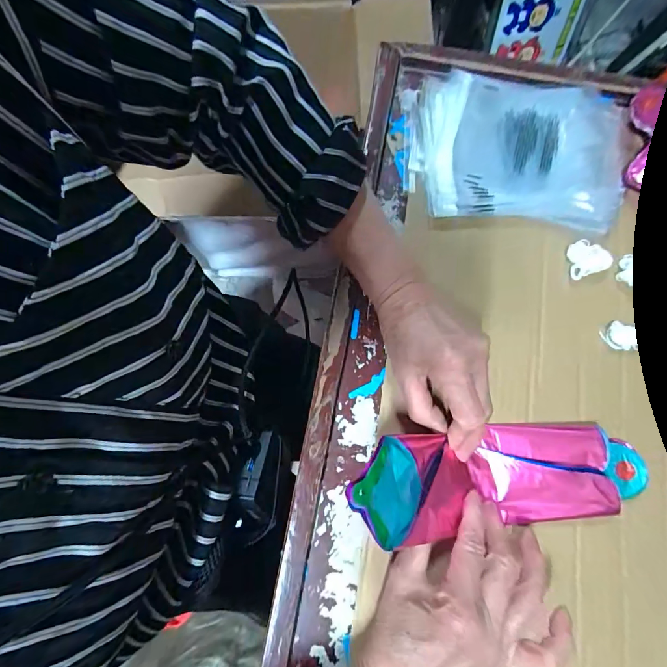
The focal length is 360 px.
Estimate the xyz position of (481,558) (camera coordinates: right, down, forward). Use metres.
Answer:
(0.107, 0.163, 0.263)

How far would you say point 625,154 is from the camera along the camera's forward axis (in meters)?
0.388

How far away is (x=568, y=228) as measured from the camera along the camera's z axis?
1.191ft

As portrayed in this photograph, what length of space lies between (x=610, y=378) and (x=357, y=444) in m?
0.248

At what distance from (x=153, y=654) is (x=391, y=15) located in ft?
4.143

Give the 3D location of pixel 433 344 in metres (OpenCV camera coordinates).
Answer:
(0.075, 0.009, 0.272)

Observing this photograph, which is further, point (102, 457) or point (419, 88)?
point (419, 88)

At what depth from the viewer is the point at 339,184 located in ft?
0.863

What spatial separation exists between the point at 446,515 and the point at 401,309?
0.173 metres

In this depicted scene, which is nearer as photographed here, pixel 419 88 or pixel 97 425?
pixel 97 425

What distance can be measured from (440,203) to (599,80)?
0.828ft

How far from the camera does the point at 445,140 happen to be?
38.5 cm

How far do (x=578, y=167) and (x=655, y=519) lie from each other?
34.6 cm

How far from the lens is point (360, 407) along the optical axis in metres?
0.335

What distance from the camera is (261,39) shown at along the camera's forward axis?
24.7cm

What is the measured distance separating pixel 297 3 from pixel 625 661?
958 mm

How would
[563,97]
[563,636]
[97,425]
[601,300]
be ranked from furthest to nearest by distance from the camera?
[563,97] → [601,300] → [563,636] → [97,425]

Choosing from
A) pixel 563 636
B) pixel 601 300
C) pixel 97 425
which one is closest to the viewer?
pixel 97 425

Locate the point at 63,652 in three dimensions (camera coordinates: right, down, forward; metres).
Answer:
(-0.129, 0.153, 0.174)

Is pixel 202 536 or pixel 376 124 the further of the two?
pixel 376 124

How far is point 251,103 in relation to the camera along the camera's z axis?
25.4 centimetres

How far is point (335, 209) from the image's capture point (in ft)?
0.886

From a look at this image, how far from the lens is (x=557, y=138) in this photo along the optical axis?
385 mm
